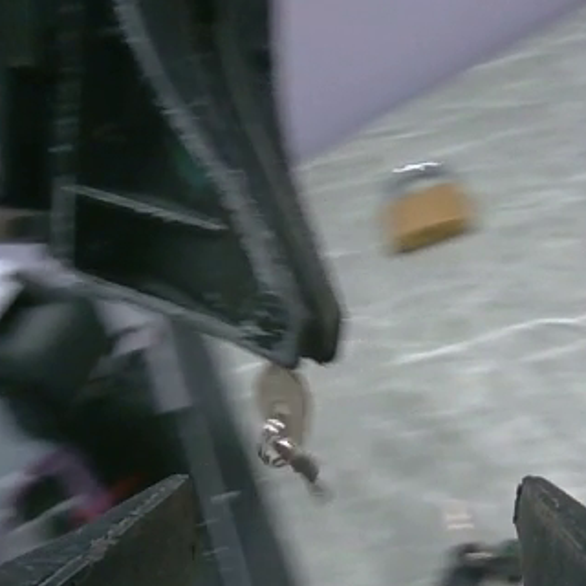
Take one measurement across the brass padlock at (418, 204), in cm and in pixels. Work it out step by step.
Actual size ≈ 6.4 cm
Edges: (386, 216), (462, 190)
Size in pixels = √((462 - 386)² + (216 - 190)²) = 80 px
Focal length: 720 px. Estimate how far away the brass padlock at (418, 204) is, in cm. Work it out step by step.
Distance = focal length · actual size / size in pixels = 720 · 6.4 / 80 = 57.6 cm
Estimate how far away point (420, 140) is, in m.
0.668
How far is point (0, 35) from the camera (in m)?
0.174
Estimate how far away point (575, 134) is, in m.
0.594
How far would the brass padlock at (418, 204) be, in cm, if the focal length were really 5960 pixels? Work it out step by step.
Distance = focal length · actual size / size in pixels = 5960 · 6.4 / 80 = 476.8 cm
